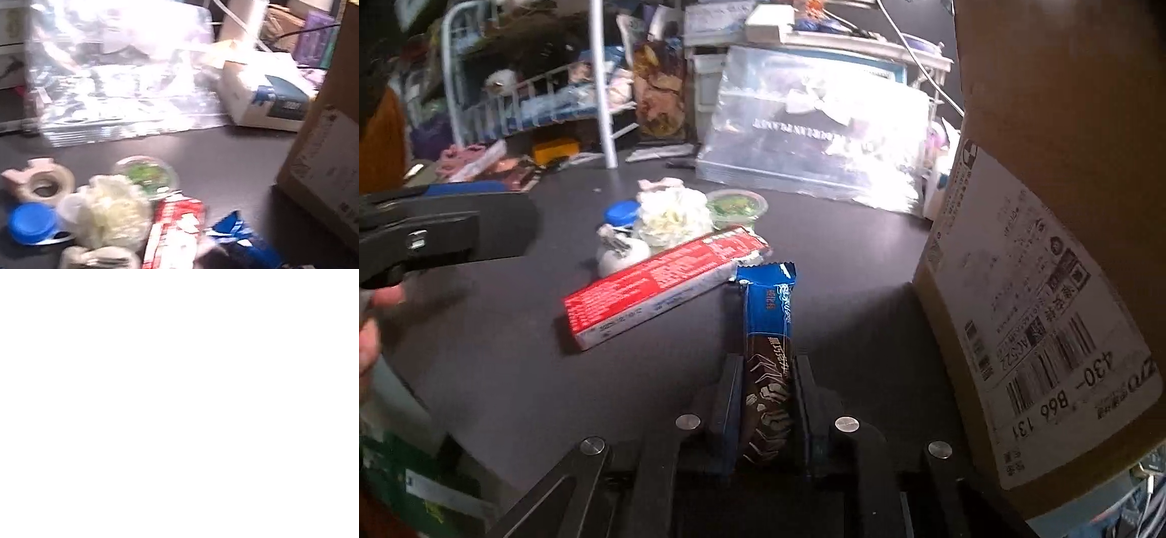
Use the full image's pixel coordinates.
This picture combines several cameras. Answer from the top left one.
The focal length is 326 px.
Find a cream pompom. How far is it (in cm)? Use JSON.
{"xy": [113, 209], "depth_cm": 20.0}
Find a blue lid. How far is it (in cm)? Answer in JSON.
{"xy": [33, 223], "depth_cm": 20.0}
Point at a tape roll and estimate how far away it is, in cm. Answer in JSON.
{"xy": [44, 185], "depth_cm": 24.2}
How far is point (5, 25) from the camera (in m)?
0.301
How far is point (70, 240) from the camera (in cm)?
20.8
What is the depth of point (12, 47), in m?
0.321
